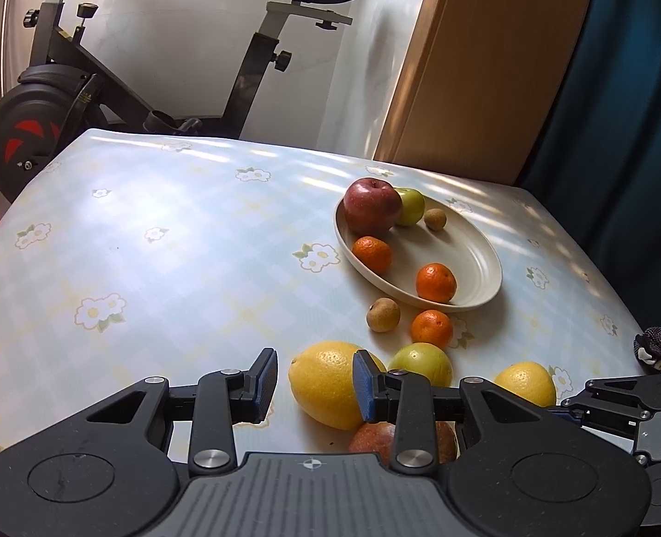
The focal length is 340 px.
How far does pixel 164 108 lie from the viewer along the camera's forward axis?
0.972 m

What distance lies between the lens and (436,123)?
0.566 meters

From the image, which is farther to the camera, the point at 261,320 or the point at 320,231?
the point at 320,231

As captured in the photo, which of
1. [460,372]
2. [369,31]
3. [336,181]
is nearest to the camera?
[460,372]

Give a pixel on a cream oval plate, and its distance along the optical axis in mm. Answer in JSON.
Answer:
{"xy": [481, 259], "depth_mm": 388}

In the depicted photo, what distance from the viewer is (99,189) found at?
342 millimetres

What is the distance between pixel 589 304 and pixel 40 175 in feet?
2.686

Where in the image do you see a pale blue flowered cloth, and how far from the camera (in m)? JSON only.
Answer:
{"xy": [135, 249], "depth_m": 0.290}

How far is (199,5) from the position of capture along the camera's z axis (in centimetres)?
76.5

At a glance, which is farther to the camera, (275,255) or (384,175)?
(384,175)

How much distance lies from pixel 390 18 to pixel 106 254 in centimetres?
71.3

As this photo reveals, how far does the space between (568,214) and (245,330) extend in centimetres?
72.8

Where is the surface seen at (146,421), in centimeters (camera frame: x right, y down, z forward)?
(-4.3, 3.6, 6.8)

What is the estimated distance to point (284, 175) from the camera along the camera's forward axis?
1.479ft

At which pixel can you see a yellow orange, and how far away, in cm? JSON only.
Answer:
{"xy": [324, 385], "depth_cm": 19.0}

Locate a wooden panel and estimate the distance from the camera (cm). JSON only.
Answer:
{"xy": [481, 69], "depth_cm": 49.3}

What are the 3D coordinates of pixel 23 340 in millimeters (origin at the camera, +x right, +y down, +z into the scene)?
(-242, 56, 188)

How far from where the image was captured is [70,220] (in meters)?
0.293

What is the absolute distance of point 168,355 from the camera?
0.739 ft

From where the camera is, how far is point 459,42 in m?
0.455

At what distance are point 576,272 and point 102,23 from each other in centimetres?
139.3

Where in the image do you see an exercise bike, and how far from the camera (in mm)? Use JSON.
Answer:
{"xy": [89, 83], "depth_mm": 606}
